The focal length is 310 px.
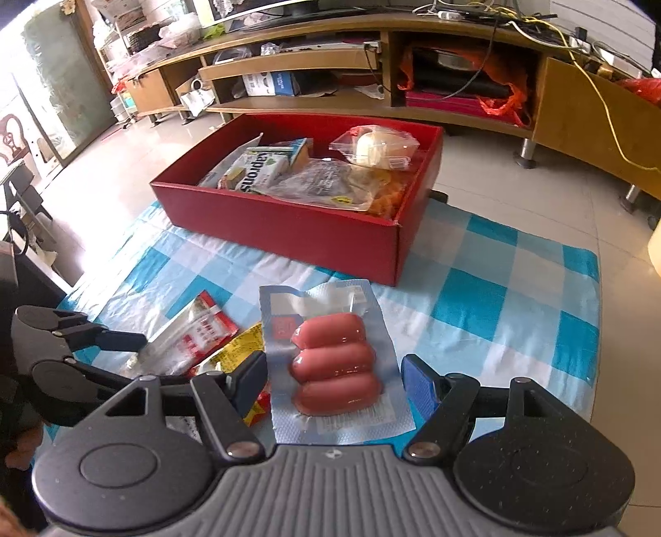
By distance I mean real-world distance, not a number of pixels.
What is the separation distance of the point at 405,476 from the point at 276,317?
0.109m

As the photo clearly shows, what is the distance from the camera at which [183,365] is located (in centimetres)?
22.7

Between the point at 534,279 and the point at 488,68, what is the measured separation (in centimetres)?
66.0

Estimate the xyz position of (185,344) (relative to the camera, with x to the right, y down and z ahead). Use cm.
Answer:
(-12.5, 4.8, 23.8)

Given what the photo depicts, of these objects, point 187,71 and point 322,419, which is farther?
point 187,71

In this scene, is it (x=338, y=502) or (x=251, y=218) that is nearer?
(x=338, y=502)

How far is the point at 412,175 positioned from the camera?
289 mm

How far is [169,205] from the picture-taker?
0.307 meters

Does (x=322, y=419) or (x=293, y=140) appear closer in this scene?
(x=322, y=419)

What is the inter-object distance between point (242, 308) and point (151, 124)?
193.7 cm

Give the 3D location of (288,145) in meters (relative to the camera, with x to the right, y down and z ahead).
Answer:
(-0.057, -0.181, 0.359)

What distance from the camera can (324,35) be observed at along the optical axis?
0.662m

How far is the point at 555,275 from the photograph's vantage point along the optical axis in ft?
0.778

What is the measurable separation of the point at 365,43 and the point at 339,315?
2.559 ft

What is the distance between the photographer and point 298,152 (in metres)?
0.334

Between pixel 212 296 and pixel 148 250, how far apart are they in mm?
141

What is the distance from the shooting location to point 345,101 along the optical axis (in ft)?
2.691

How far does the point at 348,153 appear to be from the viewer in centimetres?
28.9

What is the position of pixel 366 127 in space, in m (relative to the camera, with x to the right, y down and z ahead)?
(0.034, -0.162, 0.280)

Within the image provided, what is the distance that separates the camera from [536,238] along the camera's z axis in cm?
27.2

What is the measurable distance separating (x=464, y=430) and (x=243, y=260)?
26.9 cm

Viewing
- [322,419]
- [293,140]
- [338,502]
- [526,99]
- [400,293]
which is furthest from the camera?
[526,99]

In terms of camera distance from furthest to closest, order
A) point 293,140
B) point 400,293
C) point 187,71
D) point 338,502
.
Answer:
point 187,71 > point 293,140 > point 400,293 > point 338,502
